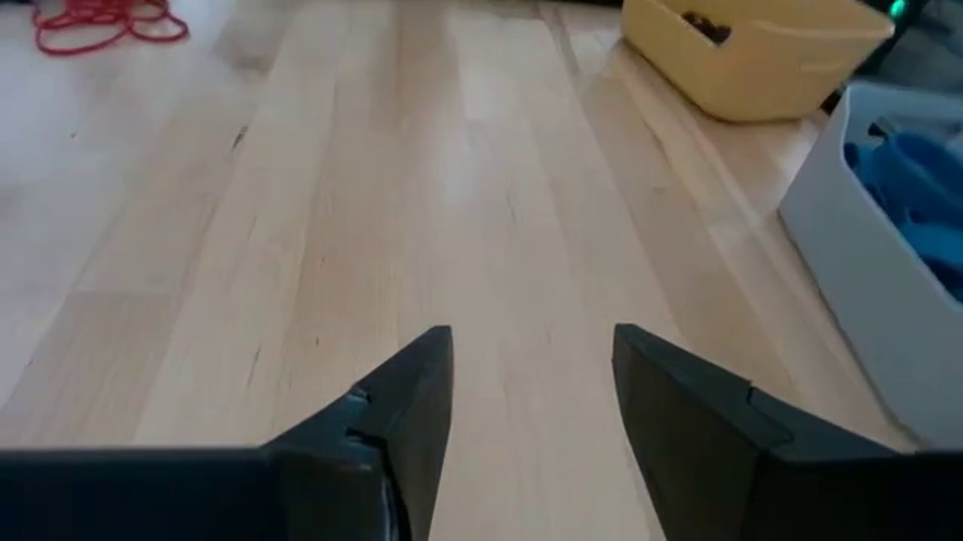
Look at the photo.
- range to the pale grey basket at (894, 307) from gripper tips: 8.6 inches
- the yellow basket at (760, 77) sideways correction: right 7.7 inches
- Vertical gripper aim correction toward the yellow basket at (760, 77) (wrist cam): up
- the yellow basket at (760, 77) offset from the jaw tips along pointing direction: 11.7 inches
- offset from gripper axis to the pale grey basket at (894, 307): right 7.2 inches / down 1.6 inches
